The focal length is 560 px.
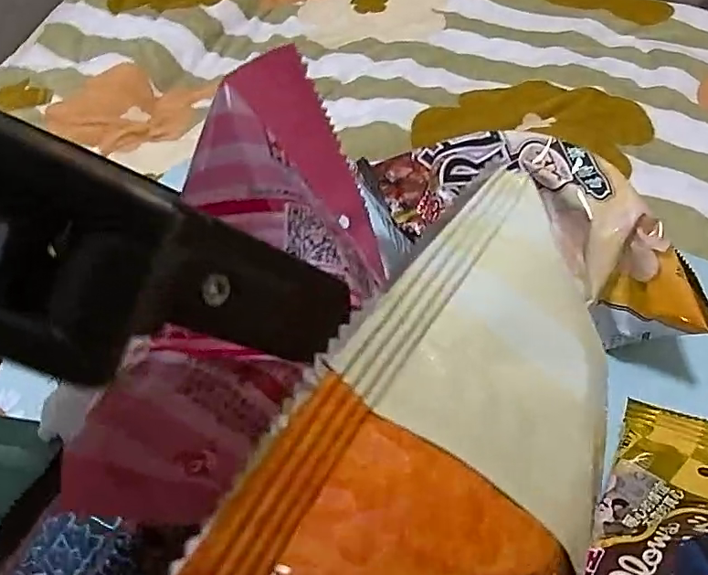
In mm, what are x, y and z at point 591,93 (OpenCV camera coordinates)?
(299, -269, 669)

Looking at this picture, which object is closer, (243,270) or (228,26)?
(243,270)

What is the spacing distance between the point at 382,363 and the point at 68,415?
16.5 centimetres

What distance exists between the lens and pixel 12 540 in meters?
0.14

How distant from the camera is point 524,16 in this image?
2.867 feet

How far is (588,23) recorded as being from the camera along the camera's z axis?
84.8cm

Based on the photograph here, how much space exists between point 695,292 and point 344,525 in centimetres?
16.3

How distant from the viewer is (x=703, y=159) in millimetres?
574

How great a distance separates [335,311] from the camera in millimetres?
99

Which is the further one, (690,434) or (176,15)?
(176,15)

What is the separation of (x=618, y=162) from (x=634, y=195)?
1.502ft

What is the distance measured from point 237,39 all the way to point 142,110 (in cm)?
27.3

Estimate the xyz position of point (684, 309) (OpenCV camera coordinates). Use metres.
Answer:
(0.114, 0.004, 0.172)

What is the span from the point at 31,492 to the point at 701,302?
232 mm

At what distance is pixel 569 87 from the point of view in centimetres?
69.8

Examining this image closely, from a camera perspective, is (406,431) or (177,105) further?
(177,105)

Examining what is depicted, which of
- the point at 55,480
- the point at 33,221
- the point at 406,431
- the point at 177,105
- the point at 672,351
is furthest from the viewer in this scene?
the point at 177,105

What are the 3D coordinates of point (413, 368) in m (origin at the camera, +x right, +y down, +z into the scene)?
(0.009, 0.012, 0.080)

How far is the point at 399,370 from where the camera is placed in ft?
0.26

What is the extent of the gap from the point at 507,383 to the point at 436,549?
29mm

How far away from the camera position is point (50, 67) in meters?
0.87

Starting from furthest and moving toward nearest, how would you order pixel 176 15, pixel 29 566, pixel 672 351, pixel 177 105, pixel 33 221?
pixel 176 15, pixel 177 105, pixel 672 351, pixel 29 566, pixel 33 221

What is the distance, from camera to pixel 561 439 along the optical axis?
0.09m
